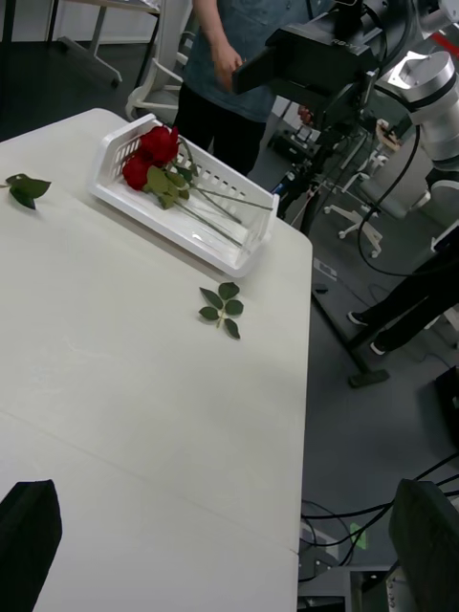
Is the spot at pixel (144, 595) more distant from the camera than 0.7m?
Options: No | Yes
No

Let me know how far beyond the spot at pixel (403, 420) the spot at pixel (90, 28) sits along the viewing direction.
Options: 1.77m | 0.67m | 1.09m | 0.41m
1.09m

How far is the spot at pixel (185, 281) from me, looking through this camera?
Options: 1.27m | 0.72m | 0.23m | 0.41m
0.72m

Looking at this photo, what's the depth of the spot at pixel (349, 467)?
Options: 1.74m | 1.03m
1.74m

